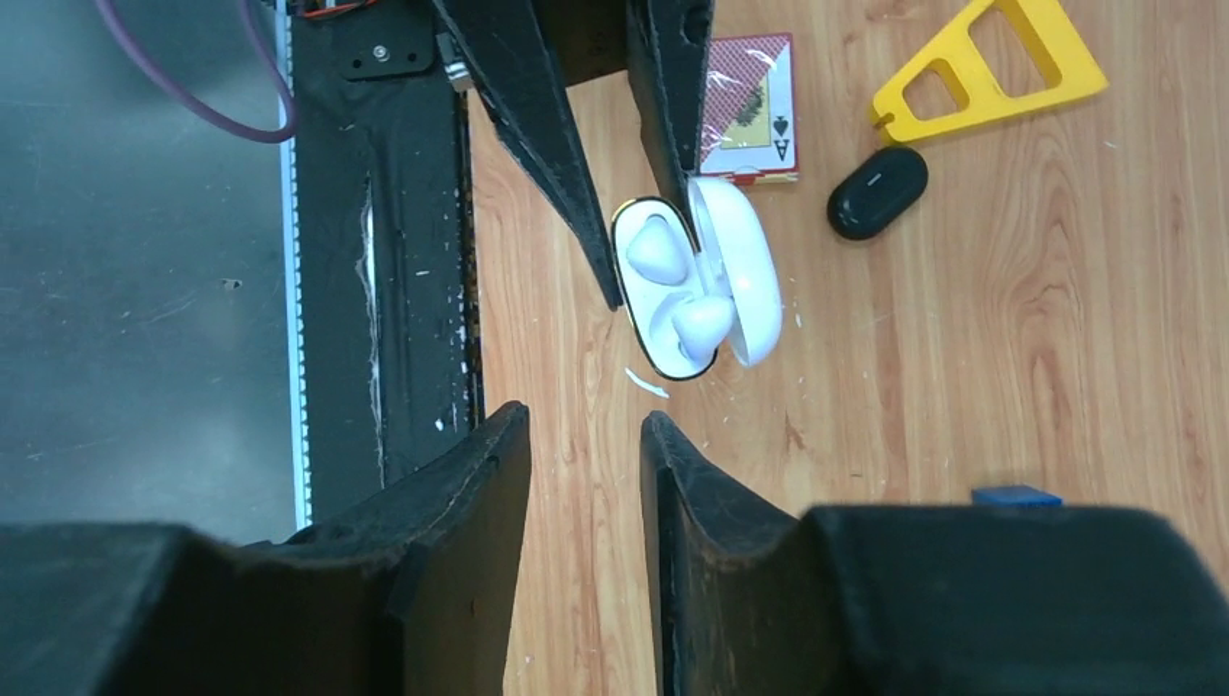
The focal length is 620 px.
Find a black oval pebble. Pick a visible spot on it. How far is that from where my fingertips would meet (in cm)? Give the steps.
Where the fingertips would meet: pixel (583, 420), depth ≈ 14.9 cm
Black oval pebble: pixel (877, 193), depth ≈ 37.5 cm
Forward = object depth - fingertip depth = 37.5 - 14.9 = 22.6 cm
Right of the fingertips ≈ 16.9 cm
Down from the fingertips ≈ -10.9 cm
Straight-line distance = √(forward² + right² + down²) = √(22.6² + 16.9² + (-10.9)²) = 30.3 cm
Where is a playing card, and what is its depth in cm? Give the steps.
Pixel: (748, 131)
Edges: (744, 36), (750, 182)
Span in pixels = √((750 - 744)² + (182 - 36)²) = 146 px
True span ≈ 9.2 cm
Distance = focal length × true span / span in pixels = 620 × 9.2 / 146 = 39.1 cm
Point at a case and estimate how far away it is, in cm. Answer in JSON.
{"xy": [647, 338], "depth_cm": 17.5}
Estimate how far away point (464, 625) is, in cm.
8.5
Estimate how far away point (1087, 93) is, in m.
0.37
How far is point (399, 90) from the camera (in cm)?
43.2
